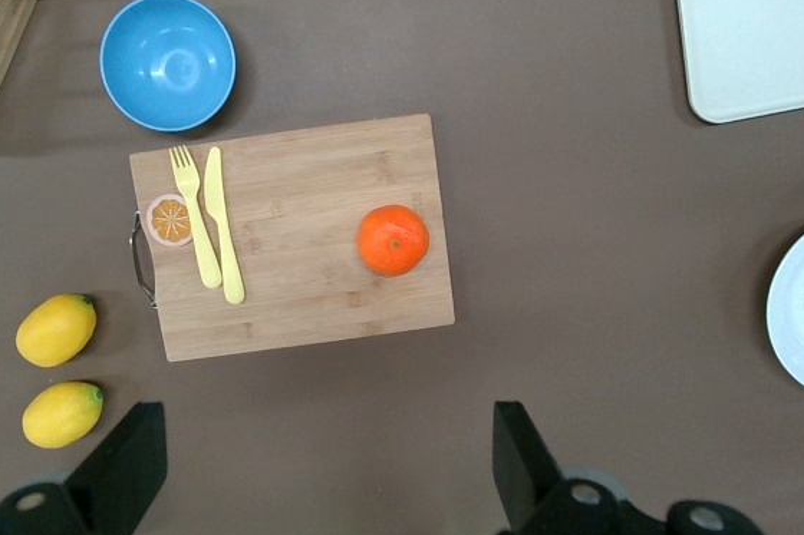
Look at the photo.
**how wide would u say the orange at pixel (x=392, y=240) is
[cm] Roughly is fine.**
approximately 7 centimetres

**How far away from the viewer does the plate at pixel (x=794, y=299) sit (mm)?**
approximately 641 millimetres

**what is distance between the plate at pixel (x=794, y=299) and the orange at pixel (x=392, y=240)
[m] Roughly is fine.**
approximately 0.49 metres

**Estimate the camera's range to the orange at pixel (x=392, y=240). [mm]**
approximately 556 millimetres

